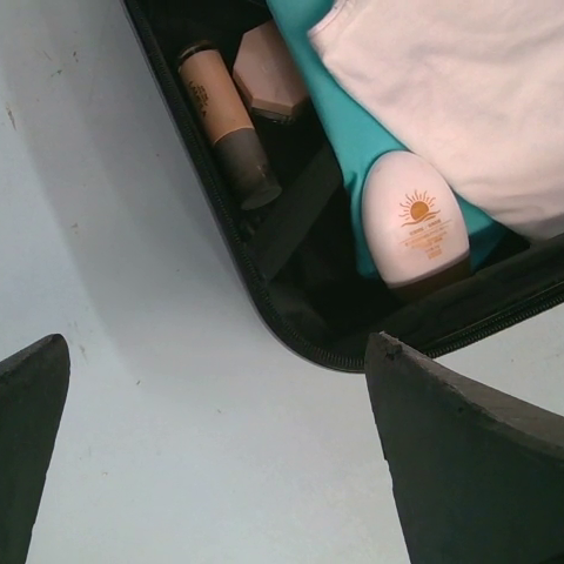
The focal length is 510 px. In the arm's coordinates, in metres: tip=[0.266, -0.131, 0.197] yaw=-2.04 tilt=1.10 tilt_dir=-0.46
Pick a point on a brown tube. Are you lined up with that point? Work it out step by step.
Brown tube: at (225, 118)
Going straight down, the gripper lands at: (228, 374)
Offset right in the image ≈ 0.000 m
Offset up in the image ≈ 0.165 m
Image right, in the arm's axes = (cos(yaw), sin(yaw)) = (cos(-2.04), sin(-2.04)) = (-0.452, -0.892)
Image up, in the arm's axes = (-sin(yaw), cos(yaw)) = (0.892, -0.452)
Move = offset right × image right + offset up × image up = 0.000 × (-0.452, -0.892) + 0.165 × (0.892, -0.452) = (0.147, -0.075) m
Goal = tip + move = (0.266, -0.131) + (0.147, -0.075) = (0.413, -0.206) m
Length of the move = √(0.147² + (-0.075)²) = 0.165 m
Lined up (within 0.02 m)? 0.165 ≥ 0.02, so no
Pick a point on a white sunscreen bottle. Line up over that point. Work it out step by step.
White sunscreen bottle: at (411, 214)
Going straight down, the gripper lands at: (228, 374)
Offset right in the image ≈ 0.109 m
Offset up in the image ≈ 0.089 m
Image right, in the arm's axes = (cos(yaw), sin(yaw)) = (cos(-2.04), sin(-2.04)) = (-0.452, -0.892)
Image up, in the arm's axes = (-sin(yaw), cos(yaw)) = (0.892, -0.452)
Move = offset right × image right + offset up × image up = 0.109 × (-0.452, -0.892) + 0.089 × (0.892, -0.452) = (0.030, -0.137) m
Goal = tip + move = (0.266, -0.131) + (0.030, -0.137) = (0.296, -0.268) m
Length of the move = √(0.030² + (-0.137)²) = 0.140 m
Lined up to begin with (within 0.02 m)? 0.140 ≥ 0.02, so no
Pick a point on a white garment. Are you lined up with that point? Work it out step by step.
White garment: at (546, 94)
Going straight down, the gripper lands at: (228, 374)
Offset right in the image ≈ 0.195 m
Offset up in the image ≈ 0.162 m
Image right, in the arm's axes = (cos(yaw), sin(yaw)) = (cos(-2.04), sin(-2.04)) = (-0.452, -0.892)
Image up, in the arm's axes = (-sin(yaw), cos(yaw)) = (0.892, -0.452)
Move = offset right × image right + offset up × image up = 0.195 × (-0.452, -0.892) + 0.162 × (0.892, -0.452) = (0.056, -0.247) m
Goal = tip + move = (0.266, -0.131) + (0.056, -0.247) = (0.322, -0.378) m
Length of the move = √(0.056² + (-0.247)²) = 0.253 m
Lined up (within 0.02 m)? 0.253 ≥ 0.02, so no
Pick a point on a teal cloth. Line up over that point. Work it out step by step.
Teal cloth: at (360, 138)
Going straight down, the gripper lands at: (228, 374)
Offset right in the image ≈ 0.079 m
Offset up in the image ≈ 0.133 m
Image right, in the arm's axes = (cos(yaw), sin(yaw)) = (cos(-2.04), sin(-2.04)) = (-0.452, -0.892)
Image up, in the arm's axes = (-sin(yaw), cos(yaw)) = (0.892, -0.452)
Move = offset right × image right + offset up × image up = 0.079 × (-0.452, -0.892) + 0.133 × (0.892, -0.452) = (0.083, -0.131) m
Goal = tip + move = (0.266, -0.131) + (0.083, -0.131) = (0.349, -0.262) m
Length of the move = √(0.083² + (-0.131)²) = 0.155 m
Lined up to begin with (within 0.02 m)? 0.155 ≥ 0.02, so no
